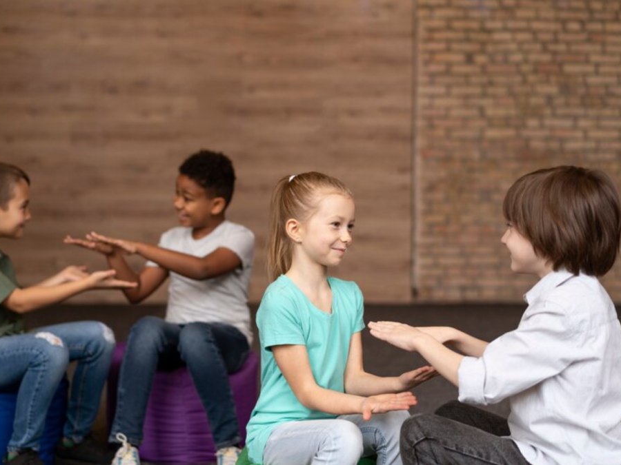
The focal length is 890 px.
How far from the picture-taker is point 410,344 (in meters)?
1.85

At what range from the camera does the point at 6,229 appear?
289cm

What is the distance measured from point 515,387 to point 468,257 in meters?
4.76

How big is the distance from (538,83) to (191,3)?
8.26ft

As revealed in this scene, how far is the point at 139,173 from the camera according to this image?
628 centimetres

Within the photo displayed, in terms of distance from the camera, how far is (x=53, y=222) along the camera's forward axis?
626 centimetres

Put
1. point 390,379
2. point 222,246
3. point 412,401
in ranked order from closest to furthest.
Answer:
point 412,401
point 390,379
point 222,246

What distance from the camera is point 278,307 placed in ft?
6.71

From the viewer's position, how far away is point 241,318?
318cm

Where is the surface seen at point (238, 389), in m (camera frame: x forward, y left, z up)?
(2.99, 0.24, -0.53)

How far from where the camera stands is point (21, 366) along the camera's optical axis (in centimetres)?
267

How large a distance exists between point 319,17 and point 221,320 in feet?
12.0

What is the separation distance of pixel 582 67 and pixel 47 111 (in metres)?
3.80

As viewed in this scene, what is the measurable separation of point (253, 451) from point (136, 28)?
185 inches

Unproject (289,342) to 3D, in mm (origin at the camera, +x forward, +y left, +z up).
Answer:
(2002, 47, -248)

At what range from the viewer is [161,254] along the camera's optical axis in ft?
9.89

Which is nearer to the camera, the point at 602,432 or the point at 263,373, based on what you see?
the point at 602,432

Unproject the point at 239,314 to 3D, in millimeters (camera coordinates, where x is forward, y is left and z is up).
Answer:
(3181, 253, -293)

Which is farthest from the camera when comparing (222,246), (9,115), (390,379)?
(9,115)

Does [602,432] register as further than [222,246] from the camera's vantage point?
No

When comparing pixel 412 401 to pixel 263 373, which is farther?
pixel 263 373

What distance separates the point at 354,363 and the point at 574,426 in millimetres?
586

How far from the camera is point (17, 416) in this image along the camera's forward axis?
104 inches
